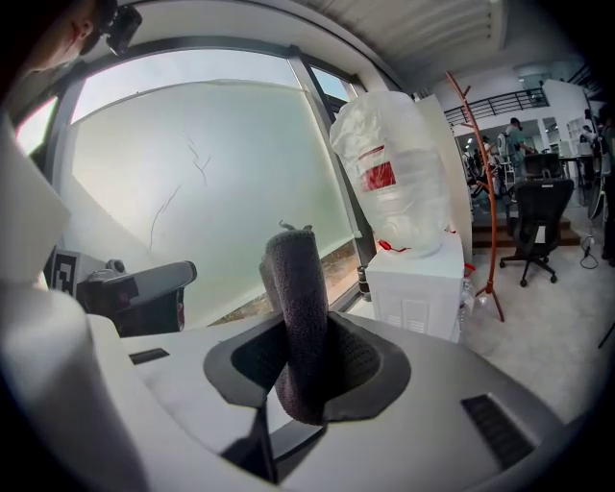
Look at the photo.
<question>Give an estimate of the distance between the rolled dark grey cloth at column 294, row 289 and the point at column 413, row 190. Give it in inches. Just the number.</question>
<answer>14.4</answer>
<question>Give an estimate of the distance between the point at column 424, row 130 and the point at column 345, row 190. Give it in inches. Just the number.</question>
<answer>28.7</answer>
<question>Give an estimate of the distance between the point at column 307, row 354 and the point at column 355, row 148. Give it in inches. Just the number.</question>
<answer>17.8</answer>
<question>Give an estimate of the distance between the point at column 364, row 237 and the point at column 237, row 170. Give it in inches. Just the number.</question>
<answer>35.6</answer>
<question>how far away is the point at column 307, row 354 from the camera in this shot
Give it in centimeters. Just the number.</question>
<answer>8.1</answer>
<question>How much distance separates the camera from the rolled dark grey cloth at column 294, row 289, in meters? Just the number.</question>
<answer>0.084</answer>
